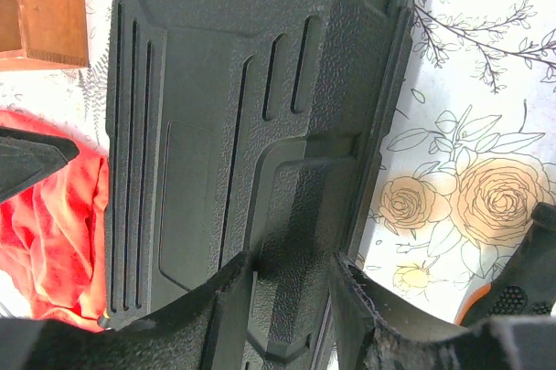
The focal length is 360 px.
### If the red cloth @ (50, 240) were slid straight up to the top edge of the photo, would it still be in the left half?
yes

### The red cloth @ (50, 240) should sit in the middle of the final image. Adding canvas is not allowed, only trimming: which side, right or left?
right

